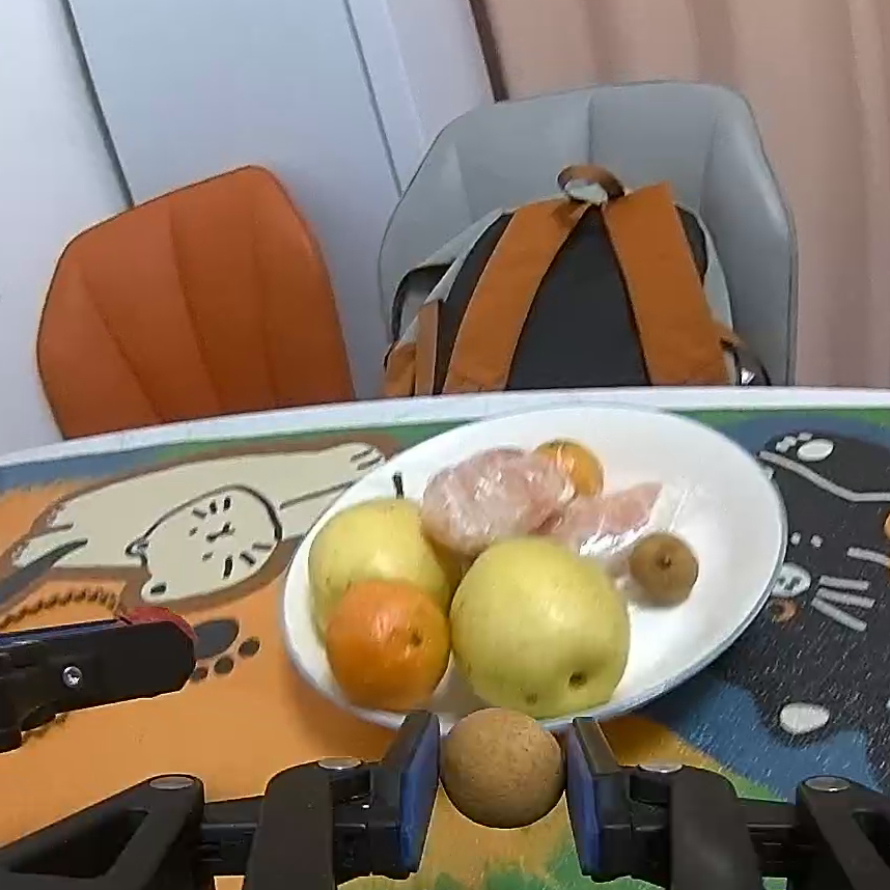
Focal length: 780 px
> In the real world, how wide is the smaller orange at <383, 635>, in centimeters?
4.1 cm
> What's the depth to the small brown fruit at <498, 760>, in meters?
0.129 m
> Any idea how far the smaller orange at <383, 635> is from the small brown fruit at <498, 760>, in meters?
0.116 m
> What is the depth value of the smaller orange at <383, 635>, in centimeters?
23.9 cm
